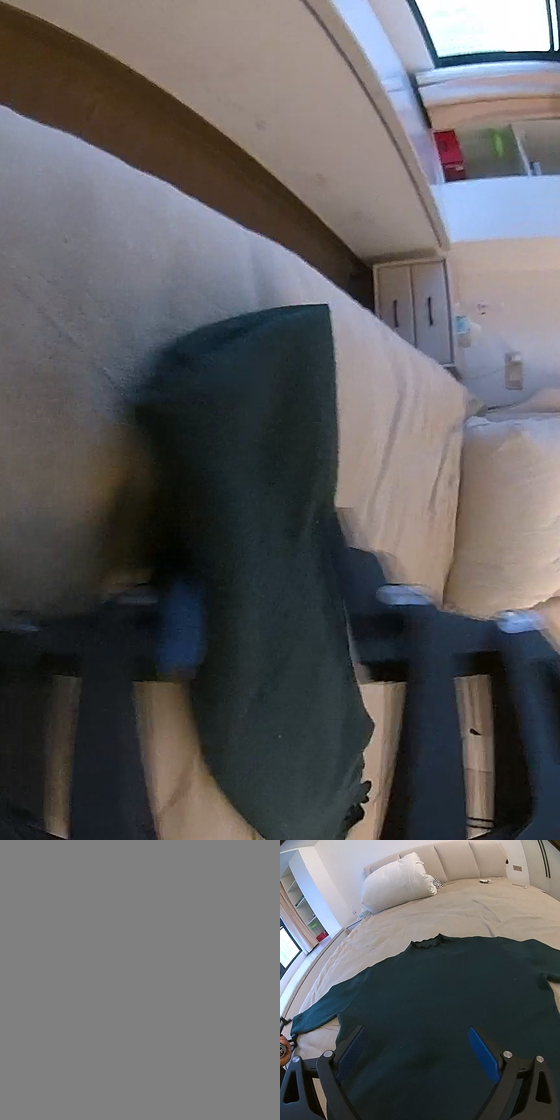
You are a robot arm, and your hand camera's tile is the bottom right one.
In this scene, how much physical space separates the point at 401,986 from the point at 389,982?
37 millimetres

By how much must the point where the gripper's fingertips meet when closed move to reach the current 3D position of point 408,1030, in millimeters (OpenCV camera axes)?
(-15, 37, 80)

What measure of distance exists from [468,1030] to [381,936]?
51.9 cm

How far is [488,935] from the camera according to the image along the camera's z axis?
33.5 centimetres

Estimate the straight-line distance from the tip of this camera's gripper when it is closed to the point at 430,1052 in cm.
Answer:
7.7

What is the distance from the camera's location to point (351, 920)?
1747 mm

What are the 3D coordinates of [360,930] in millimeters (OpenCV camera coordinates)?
(-404, -346, 799)

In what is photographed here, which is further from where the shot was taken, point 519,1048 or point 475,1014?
point 475,1014

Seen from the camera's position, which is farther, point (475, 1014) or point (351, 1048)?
point (475, 1014)

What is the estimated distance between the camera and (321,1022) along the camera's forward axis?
0.289 metres

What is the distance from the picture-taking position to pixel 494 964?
236 millimetres

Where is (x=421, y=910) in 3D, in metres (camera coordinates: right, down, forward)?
(0.011, -0.388, 0.669)

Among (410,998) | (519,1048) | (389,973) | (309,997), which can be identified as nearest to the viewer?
(519,1048)

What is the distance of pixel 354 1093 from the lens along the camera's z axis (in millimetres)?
137

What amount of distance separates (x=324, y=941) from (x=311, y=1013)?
1.910 metres

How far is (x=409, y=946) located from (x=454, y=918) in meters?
0.235

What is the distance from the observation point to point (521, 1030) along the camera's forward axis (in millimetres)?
144

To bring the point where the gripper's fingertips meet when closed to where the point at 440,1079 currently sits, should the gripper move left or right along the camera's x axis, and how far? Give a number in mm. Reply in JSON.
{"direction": "right", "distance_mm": 31}

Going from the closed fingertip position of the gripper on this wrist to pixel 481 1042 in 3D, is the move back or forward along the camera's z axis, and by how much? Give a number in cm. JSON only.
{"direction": "back", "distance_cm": 4.6}

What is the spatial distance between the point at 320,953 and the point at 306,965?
302 mm

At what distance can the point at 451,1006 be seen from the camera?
211 mm

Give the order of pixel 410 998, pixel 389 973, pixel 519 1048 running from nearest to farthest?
pixel 519 1048 → pixel 410 998 → pixel 389 973

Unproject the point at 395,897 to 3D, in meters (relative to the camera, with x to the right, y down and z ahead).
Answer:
(-0.196, -0.686, 0.938)

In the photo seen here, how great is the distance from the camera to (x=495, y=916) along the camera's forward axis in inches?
16.10

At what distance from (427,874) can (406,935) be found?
80.2cm

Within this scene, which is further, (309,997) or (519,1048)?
(309,997)

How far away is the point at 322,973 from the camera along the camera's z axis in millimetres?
537
